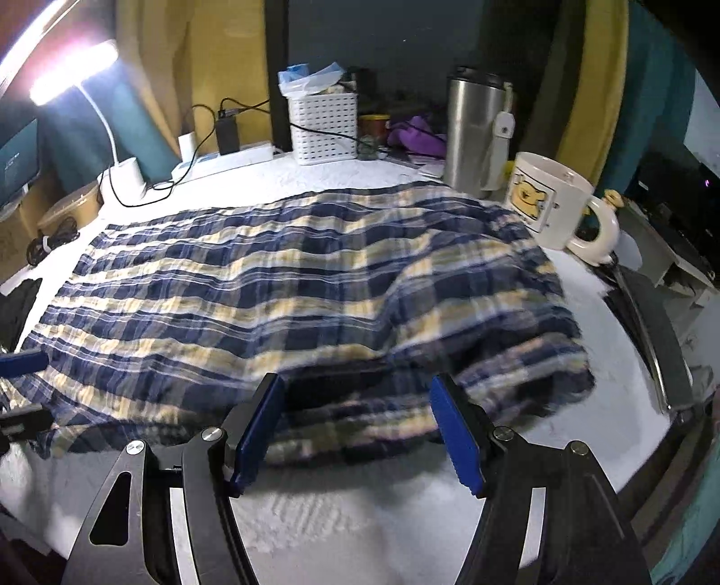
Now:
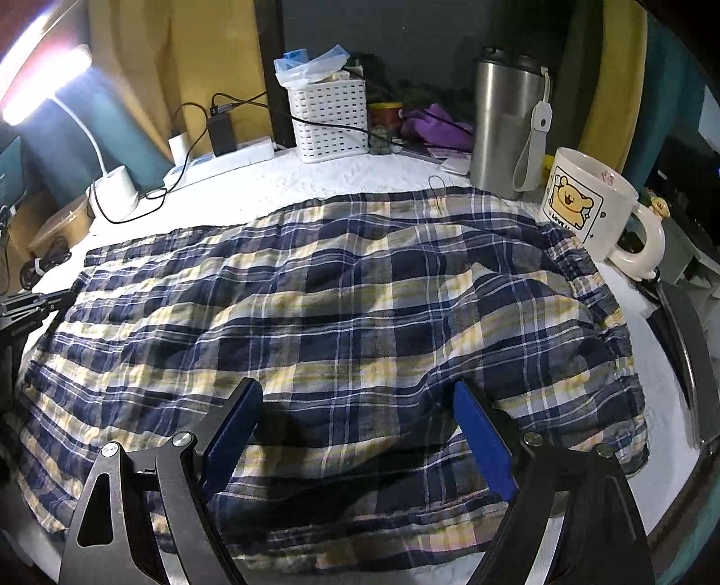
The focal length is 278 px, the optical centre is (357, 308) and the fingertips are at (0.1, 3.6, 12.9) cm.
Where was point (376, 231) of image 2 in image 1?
[356, 216]
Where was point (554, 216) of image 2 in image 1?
[514, 210]
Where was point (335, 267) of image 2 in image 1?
[323, 240]
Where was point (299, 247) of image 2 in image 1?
[295, 219]
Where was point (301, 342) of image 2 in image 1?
[297, 286]
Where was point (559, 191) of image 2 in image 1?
[517, 188]
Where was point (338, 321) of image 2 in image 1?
[325, 274]
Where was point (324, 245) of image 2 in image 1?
[315, 222]
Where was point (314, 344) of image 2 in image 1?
[309, 287]
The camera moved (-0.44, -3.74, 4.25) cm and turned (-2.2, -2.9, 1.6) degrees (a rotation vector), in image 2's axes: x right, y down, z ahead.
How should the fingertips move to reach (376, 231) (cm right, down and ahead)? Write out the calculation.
In image 1: (356, 216)
Lens distortion: too large to triangulate
Estimated depth ≈ 17.2 cm
Right of the camera = (x − centre x) × depth ÷ focal length = (376 − 357) × 17.2 ÷ 278 = 1.2 cm
Down from the camera = (y − centre y) × depth ÷ focal length = (231 − 308) × 17.2 ÷ 278 = -4.8 cm
From the fingertips = (right, down, depth) − fingertips = (1.2, -4.8, 17.2) − (0.1, 3.6, 12.9) = (1.1, -8.4, 4.3) cm
Between the fingers? no
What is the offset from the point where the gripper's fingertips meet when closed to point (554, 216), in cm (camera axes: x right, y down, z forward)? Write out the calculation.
In image 1: (514, 210)
Lens distortion: significant, but it mostly cancels in the depth
Corrected for the turn = (514, 210) rotated by (2.2, 2.9, -1.6) degrees = (533, 190)
Parallax in y = 190 − 216 = -26 px
Pixels from centre = 190 − 308 = -118 px
Depth = (focal length × move down − pixels from centre × move ahead) ÷ parallax = (278 × (-3.74) − (-118) × 4.25) ÷ (-26) = (-1039.72 − (-501.5)) ÷ (-26) = -538.22 ÷ (-26) = 20.7 cm
Right of the camera ≈ 18.9 cm
Down from the camera ≈ -8.9 cm
From the fingertips = (right, down, depth) − fingertips = (18.9, -8.9, 20.7) − (0.1, 3.6, 12.9) = (18.8, -12.5, 7.8) cm
Between the fingers? no
